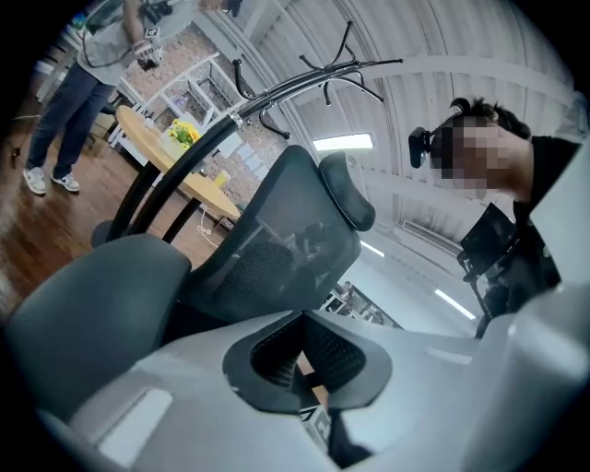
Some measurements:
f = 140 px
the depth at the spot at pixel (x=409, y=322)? approximately 2671 mm
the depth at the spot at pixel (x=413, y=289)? approximately 2910 mm
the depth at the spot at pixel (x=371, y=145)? approximately 1305 mm
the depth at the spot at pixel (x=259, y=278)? approximately 332 mm
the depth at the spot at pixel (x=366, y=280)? approximately 3824 mm
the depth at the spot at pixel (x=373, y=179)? approximately 2153 mm
